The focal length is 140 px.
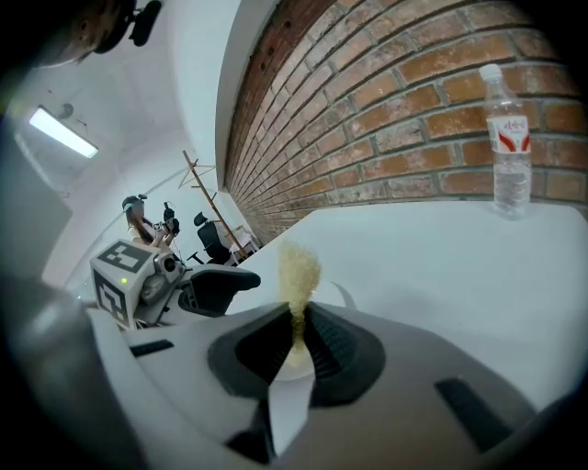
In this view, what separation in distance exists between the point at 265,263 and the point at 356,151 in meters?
0.404

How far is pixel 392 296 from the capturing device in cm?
13.9

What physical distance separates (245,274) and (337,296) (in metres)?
0.136

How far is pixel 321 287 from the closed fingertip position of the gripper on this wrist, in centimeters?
11.9

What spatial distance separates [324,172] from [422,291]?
0.446 meters

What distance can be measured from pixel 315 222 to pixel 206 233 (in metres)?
2.227

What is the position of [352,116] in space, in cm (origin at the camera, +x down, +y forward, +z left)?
(-29.7, 27.2, -13.3)

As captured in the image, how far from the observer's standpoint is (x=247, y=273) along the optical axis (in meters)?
0.193

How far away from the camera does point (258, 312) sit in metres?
0.079

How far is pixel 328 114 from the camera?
313 mm

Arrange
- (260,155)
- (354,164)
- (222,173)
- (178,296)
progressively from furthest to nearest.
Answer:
(222,173)
(260,155)
(354,164)
(178,296)

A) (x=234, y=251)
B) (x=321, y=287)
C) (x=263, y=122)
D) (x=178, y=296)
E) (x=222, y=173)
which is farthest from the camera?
(x=234, y=251)

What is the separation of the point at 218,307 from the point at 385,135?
0.479 m

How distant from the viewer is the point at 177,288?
0.438 ft

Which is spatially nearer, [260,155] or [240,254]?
[260,155]

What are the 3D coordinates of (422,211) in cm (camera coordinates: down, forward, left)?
(-4.9, 23.6, -26.2)

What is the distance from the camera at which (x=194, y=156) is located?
2030mm

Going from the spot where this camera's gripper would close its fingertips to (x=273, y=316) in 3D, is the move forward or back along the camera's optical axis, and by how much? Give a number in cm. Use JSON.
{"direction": "back", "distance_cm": 2.9}

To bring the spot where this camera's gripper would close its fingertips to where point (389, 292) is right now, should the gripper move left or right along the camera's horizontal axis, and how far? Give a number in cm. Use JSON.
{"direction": "right", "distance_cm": 11.8}

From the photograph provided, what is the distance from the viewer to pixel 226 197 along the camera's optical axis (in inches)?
91.41

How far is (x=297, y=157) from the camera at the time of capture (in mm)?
519

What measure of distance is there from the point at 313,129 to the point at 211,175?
248.7 cm

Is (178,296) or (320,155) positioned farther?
(320,155)

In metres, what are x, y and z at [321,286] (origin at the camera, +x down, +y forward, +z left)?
(0.085, 0.214, -0.035)

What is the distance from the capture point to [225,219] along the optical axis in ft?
7.706

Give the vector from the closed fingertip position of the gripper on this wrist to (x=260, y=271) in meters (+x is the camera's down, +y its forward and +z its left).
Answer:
(0.046, 0.252, 0.097)
